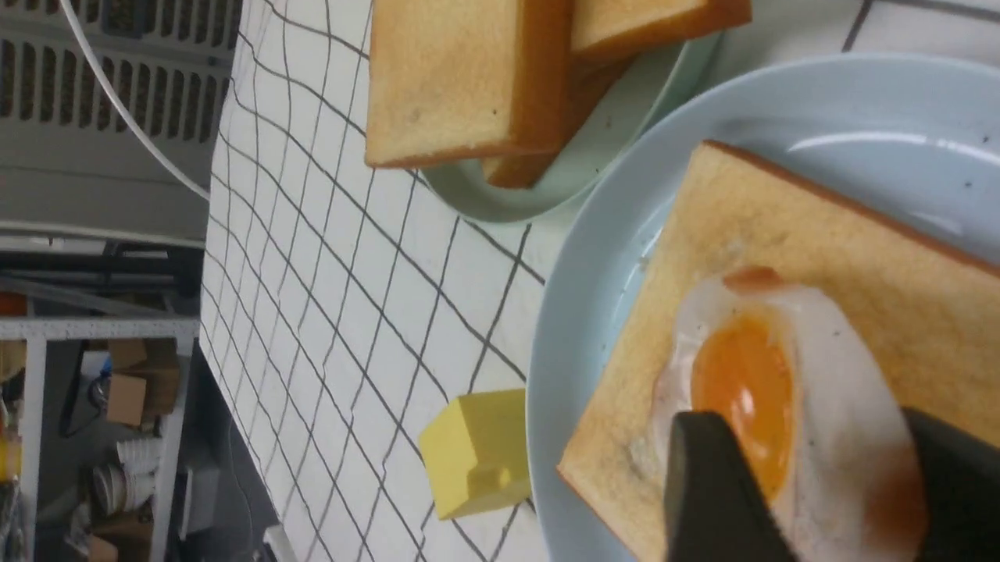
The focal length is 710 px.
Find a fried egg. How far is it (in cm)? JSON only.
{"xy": [772, 365], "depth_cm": 12.6}
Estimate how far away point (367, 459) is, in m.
0.38
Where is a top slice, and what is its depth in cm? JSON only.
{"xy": [470, 57], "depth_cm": 20.9}
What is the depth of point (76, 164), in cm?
103.5
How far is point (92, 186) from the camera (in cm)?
104.9
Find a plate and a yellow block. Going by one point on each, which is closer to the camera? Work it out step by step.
Plate: at (876, 122), depth: about 16.4 cm
Yellow block: at (473, 446), depth: about 24.3 cm
Depths: 16.4 < 24.3
Closer: plate
